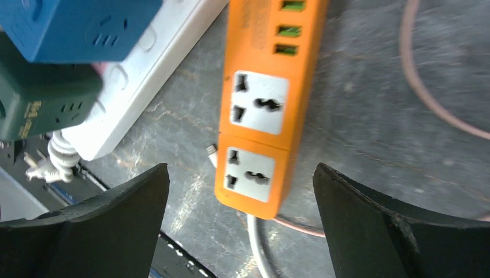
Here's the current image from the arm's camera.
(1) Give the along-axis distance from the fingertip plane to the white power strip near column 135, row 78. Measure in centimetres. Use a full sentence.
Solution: In the gripper's forward direction, the gap from the tips to the white power strip near column 135, row 78 measures 6.9 cm.
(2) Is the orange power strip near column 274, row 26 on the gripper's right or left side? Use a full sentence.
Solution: Horizontally, the orange power strip near column 274, row 26 is offset from the gripper to the right.
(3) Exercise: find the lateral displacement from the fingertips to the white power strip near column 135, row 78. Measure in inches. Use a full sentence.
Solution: The off-center distance of the white power strip near column 135, row 78 from the gripper centerline is 3.1 in left.
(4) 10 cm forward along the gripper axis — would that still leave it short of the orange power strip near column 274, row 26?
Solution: no
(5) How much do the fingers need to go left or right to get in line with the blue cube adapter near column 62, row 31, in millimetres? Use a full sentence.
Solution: The left/right displacement of the blue cube adapter near column 62, row 31 relative to the tool tip is 90 mm left.
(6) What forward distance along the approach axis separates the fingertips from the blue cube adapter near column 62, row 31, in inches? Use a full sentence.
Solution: Only counting the approach direction, the blue cube adapter near column 62, row 31 is forward of the fingertip plane by 1.5 in.
